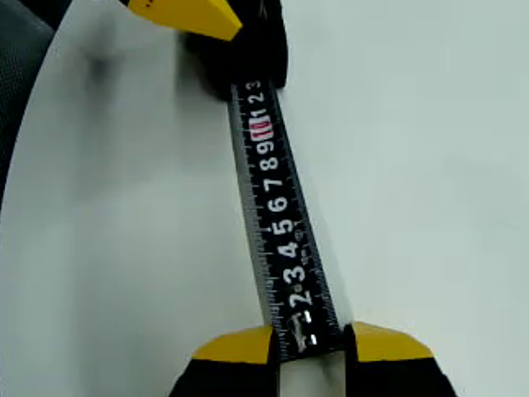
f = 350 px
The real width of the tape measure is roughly 2.5 centimetres.
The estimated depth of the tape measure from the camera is 12.4 centimetres.
